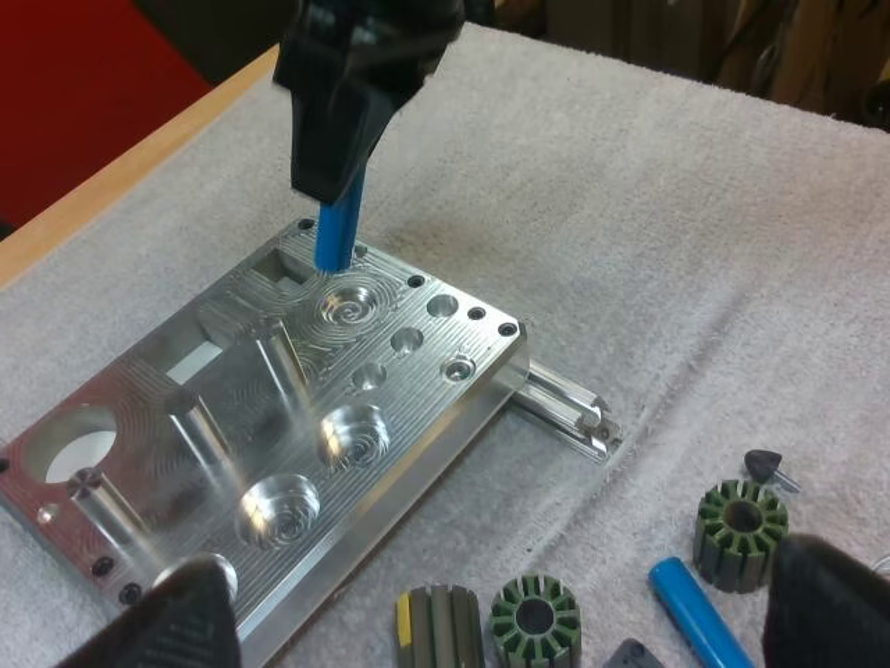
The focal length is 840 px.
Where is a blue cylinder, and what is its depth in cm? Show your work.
Pixel: (677, 590)
Endpoints: (682, 631), (714, 609)
Apparent size = sqrt((714 - 682)^2 + (631 - 609)^2) = 39 px
Actual size: about 1.7 cm
Distance from the camera = focal length * actual size / apparent size = 840 * 1.7 / 39 = 36.6 cm
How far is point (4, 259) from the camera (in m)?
0.615
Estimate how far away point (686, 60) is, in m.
1.134
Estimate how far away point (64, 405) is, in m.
0.447
